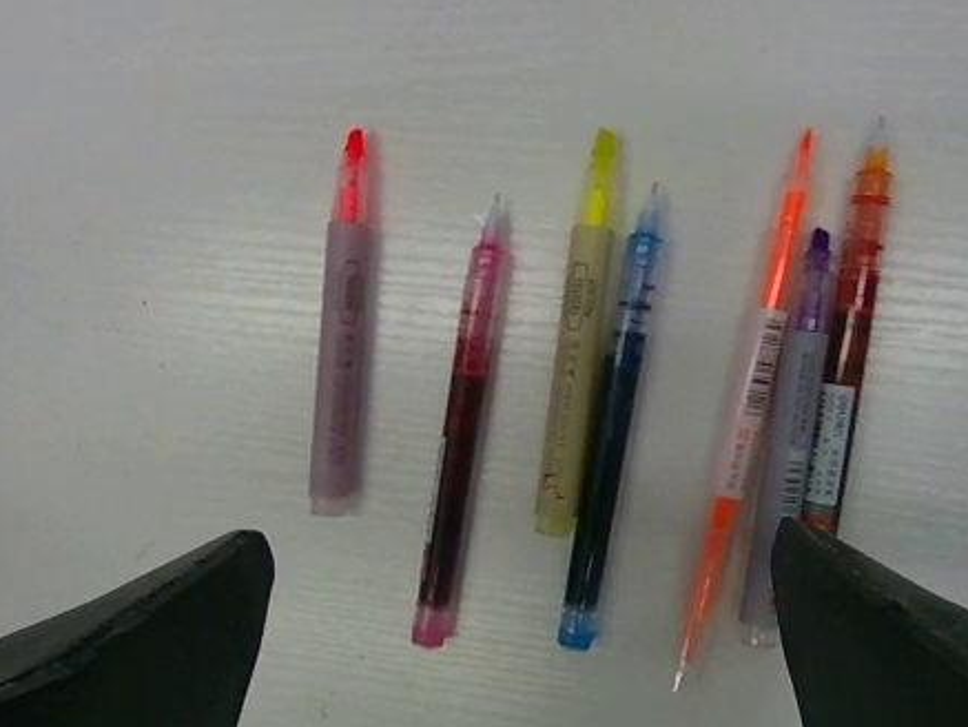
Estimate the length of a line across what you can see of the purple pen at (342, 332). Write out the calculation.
Physical size ≈ 10.5 cm
Opposite edges: (333, 513), (353, 132)
Size in pixels = sqrt((353 - 333)^2 + (513 - 132)^2) = 382 px
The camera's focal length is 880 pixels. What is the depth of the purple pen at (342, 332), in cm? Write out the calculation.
Distance = focal length * physical size / size in pixels = 880 * 10.5 / 382 = 24.2 cm
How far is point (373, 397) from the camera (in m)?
0.244
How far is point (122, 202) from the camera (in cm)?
25.4
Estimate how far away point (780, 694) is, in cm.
22.9
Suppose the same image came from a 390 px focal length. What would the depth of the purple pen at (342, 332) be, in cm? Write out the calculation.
Distance = focal length * physical size / size in pixels = 390 * 10.5 / 382 = 10.7 cm
